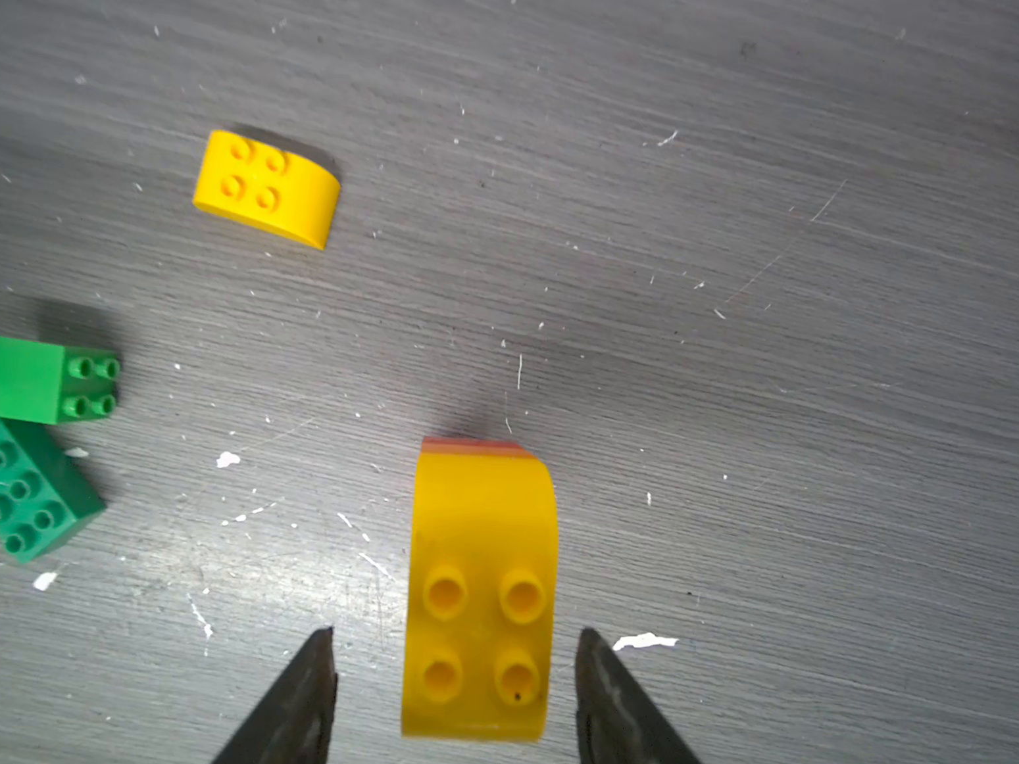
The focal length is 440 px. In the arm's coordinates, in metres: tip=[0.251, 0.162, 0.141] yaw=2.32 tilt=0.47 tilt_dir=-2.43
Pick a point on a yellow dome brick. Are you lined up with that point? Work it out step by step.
Yellow dome brick: at (479, 594)
Going straight down, the gripper lands at: (467, 650)
Error right in the image ≈ 0.002 m
Error up in the image ≈ 0.013 m
Image right, in the arm's axes = (cos(yaw), sin(yaw)) = (cos(2.32), sin(2.32)) = (-0.681, 0.732)
Image up, in the arm's axes = (-sin(yaw), cos(yaw)) = (-0.732, -0.681)
Move = error right × image right + error up × image up = 0.002 × (-0.681, 0.732) + 0.013 × (-0.732, -0.681) = (-0.011, -0.007) m
New position = tip + move = (0.251, 0.162) + (-0.011, -0.007) = (0.240, 0.155) m
Distance to move = √((-0.011)² + (-0.007)²) = 0.013 m
Lined up (within 0.02 m)? 0.013 < 0.02, so yes
